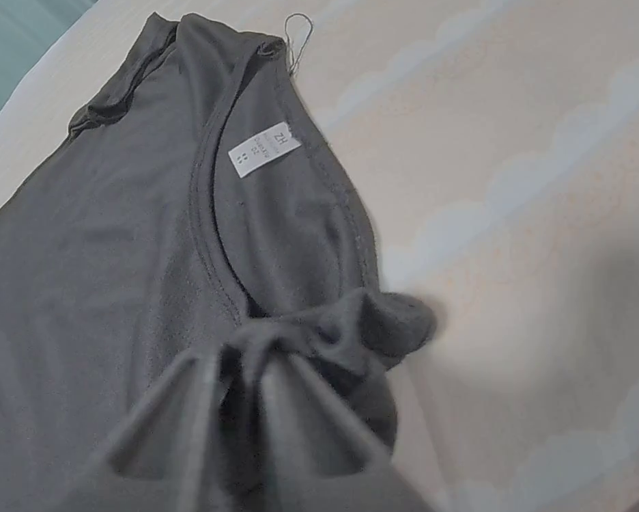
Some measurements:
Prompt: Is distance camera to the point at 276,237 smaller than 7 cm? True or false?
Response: False.

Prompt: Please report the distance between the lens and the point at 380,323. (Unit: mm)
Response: 106 mm.

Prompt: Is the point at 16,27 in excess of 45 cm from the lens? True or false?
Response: True.

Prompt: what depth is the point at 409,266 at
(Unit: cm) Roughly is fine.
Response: 12 cm.

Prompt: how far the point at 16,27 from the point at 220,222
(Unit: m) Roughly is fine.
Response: 1.86 m.

